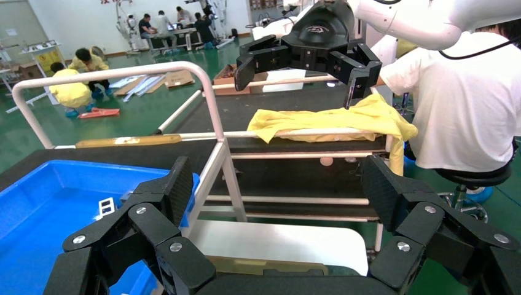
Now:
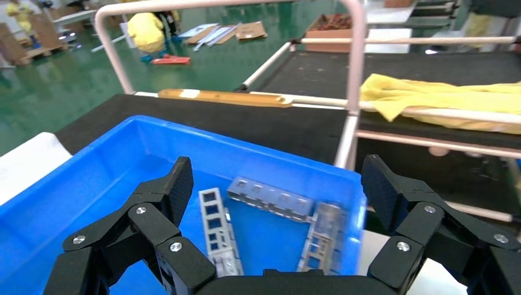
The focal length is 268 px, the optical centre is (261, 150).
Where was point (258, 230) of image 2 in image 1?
hidden
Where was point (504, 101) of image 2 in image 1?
[341, 119]
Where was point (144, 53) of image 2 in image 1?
[69, 108]
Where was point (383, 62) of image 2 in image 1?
[274, 99]
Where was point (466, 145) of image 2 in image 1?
[323, 153]
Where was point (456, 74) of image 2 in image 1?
[322, 103]
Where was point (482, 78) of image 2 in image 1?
[337, 104]
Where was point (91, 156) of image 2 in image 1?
[17, 190]
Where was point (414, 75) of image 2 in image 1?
[293, 107]
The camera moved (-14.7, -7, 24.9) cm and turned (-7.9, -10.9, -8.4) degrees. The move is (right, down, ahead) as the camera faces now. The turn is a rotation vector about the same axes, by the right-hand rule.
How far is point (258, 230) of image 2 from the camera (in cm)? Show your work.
In image 1: hidden, so can't triangulate
Depth ~ 34.1 cm
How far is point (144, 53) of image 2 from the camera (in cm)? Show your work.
In image 1: (69, 108)
Lens distortion: small
Corrected for the turn = (69, 108) rotated by (7.9, 10.9, 8.4) degrees = (142, 53)
Disparity in x = 142 - 144 = -2 px, too small to triangulate
Depth ~ 421.8 cm
